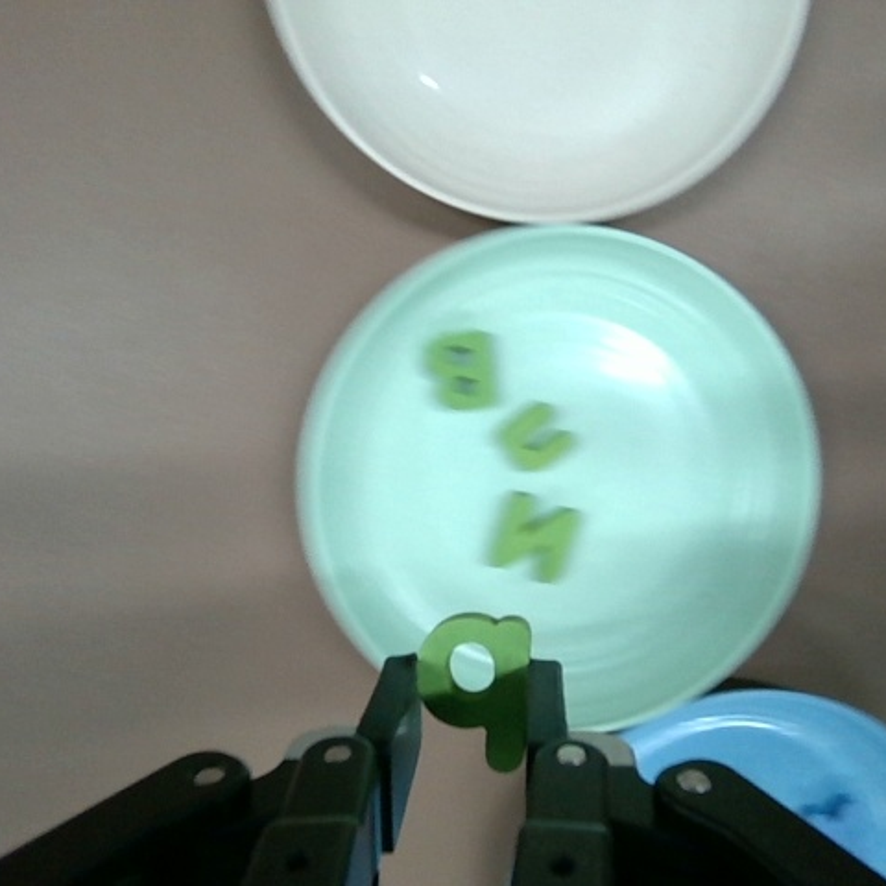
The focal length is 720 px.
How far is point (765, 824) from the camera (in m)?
0.10
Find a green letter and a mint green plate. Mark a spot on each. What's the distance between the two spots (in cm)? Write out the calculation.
Green letter: at (525, 534), depth ≈ 29.4 cm
Mint green plate: at (558, 432), depth ≈ 29.2 cm
Gap in the image plane ≈ 4.4 cm
Depth gap = 29.4 - 29.2 = 0.2 cm
Straight-line distance = √(gap in the image plane² + depth gap²) = √(4.4² + 0.2²) = 4.4 cm
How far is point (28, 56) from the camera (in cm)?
27.0
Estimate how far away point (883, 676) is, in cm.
32.2
